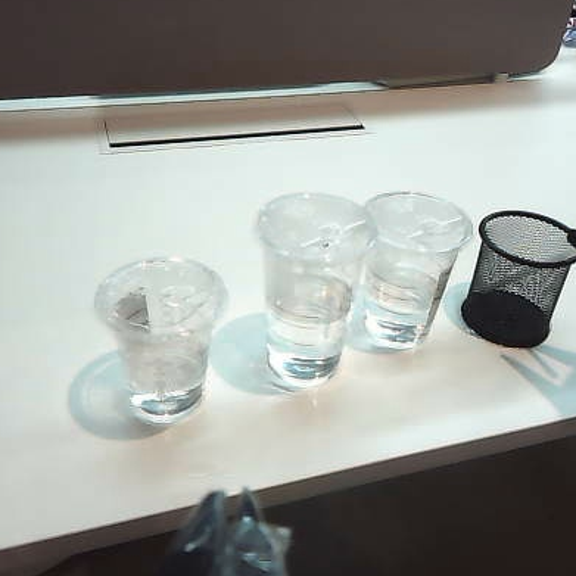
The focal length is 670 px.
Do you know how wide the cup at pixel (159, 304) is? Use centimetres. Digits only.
7.5
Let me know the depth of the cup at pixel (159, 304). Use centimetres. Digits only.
51.4
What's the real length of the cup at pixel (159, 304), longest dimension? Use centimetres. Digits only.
12.3
